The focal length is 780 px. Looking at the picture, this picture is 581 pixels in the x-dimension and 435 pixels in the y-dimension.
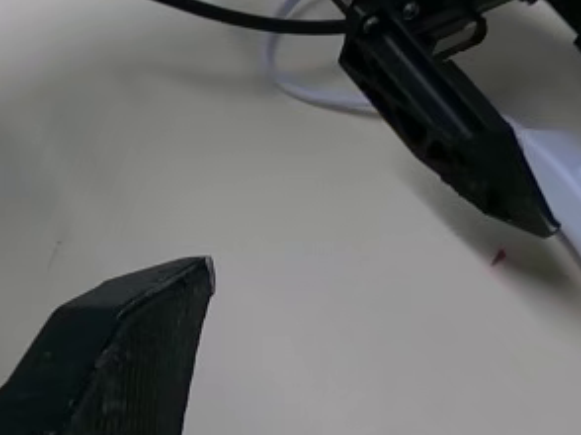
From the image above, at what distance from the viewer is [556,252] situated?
0.230 metres

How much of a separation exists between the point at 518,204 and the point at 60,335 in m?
0.162

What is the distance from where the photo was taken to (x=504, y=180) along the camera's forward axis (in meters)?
0.212

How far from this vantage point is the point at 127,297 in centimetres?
8.3

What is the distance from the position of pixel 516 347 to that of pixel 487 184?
1.84 inches

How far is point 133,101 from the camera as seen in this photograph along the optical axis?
0.321 meters

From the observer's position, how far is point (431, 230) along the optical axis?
24.5cm

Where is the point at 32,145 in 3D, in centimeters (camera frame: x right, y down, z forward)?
(-9.9, -2.8, 31.9)

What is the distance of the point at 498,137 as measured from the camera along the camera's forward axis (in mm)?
211

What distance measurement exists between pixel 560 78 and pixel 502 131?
80mm

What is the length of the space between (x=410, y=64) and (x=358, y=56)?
0.023 m

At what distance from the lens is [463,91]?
21.6 centimetres

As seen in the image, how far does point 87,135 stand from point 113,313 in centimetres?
24.8

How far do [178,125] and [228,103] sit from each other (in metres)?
0.020

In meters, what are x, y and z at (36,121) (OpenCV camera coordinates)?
(-0.100, -0.038, 0.326)

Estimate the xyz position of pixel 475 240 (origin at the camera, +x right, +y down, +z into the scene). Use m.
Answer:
(0.058, 0.007, 0.239)

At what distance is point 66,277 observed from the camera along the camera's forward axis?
0.275 meters

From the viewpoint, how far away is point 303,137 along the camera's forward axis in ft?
0.933
